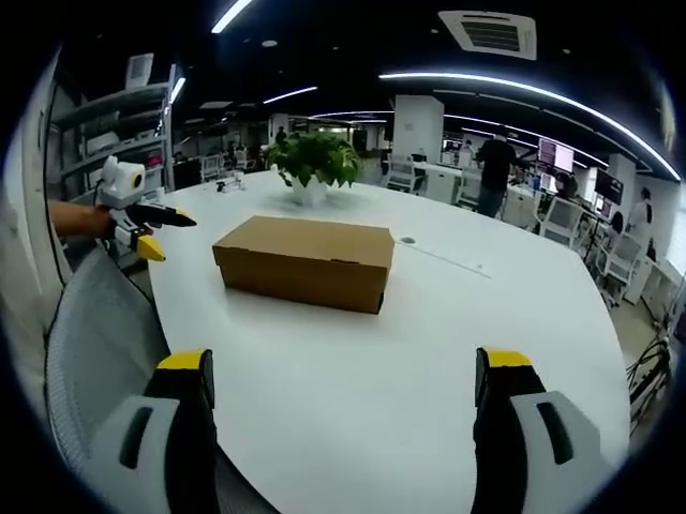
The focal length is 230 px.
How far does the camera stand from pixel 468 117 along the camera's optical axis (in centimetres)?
450.0

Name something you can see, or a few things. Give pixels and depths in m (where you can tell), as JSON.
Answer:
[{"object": "potted plant", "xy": [313, 166], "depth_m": 0.765}, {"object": "mesh chair", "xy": [98, 342]}]

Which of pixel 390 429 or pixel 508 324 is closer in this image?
pixel 390 429

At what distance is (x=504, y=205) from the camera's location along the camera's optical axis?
7.574 ft

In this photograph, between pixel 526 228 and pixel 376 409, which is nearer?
pixel 376 409

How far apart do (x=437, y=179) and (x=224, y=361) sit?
3283 millimetres

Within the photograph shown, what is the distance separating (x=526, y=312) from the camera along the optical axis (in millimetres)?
336

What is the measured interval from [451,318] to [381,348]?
141 mm

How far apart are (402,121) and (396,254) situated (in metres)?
5.72

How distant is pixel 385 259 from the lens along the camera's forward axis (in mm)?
328

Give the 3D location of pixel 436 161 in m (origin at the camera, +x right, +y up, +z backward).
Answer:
(2.389, 2.372, -5.123)

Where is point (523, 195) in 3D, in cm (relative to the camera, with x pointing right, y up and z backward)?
(225.9, 72.8, -210.6)

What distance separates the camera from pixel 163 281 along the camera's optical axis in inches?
15.15

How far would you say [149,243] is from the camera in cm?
21.9

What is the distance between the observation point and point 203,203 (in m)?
0.94

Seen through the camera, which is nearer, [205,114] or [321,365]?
[321,365]

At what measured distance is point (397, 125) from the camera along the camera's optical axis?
5049 millimetres

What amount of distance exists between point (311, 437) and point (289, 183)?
941 millimetres
